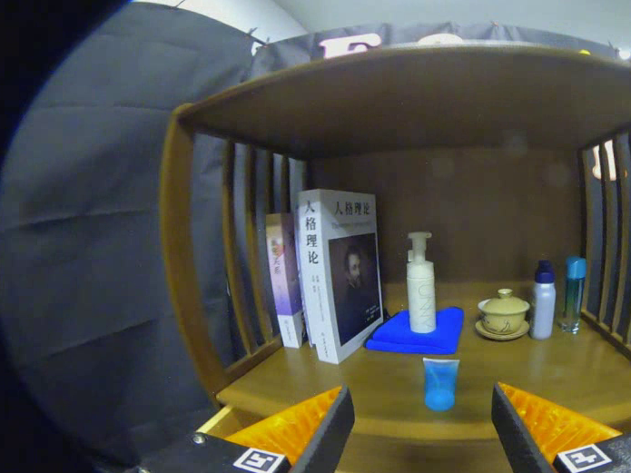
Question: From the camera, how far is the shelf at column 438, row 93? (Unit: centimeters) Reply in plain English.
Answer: Its depth is about 25.7 centimetres.

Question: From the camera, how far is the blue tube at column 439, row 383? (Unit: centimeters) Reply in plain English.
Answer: Its depth is about 23.6 centimetres.

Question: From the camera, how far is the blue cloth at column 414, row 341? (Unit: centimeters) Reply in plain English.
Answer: Its depth is about 38.1 centimetres.

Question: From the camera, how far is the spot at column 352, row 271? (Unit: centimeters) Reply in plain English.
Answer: Its depth is about 42.9 centimetres.

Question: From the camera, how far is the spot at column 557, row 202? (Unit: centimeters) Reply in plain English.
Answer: Its depth is about 39.6 centimetres.

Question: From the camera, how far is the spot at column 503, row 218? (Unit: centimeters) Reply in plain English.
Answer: Its depth is about 44.6 centimetres.

